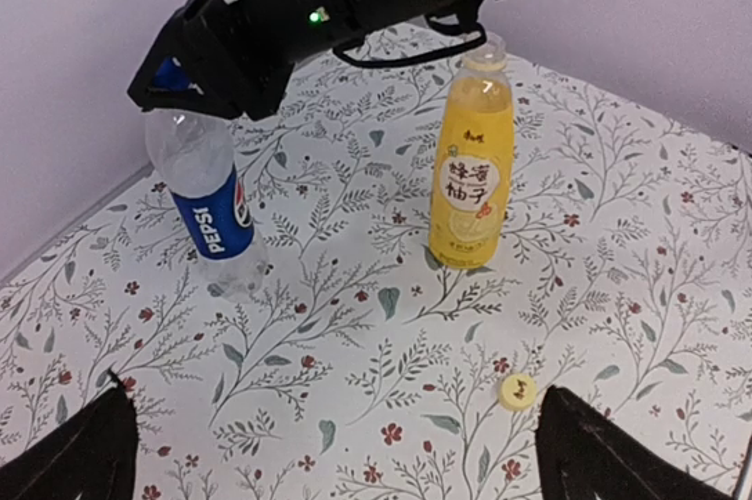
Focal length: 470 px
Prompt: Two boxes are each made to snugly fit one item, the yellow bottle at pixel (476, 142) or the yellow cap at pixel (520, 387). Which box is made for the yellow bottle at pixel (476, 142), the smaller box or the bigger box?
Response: The bigger box.

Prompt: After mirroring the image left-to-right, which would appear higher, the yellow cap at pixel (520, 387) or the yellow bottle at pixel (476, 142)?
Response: The yellow bottle.

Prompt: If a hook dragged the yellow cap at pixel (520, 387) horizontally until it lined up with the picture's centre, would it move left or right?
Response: Left.

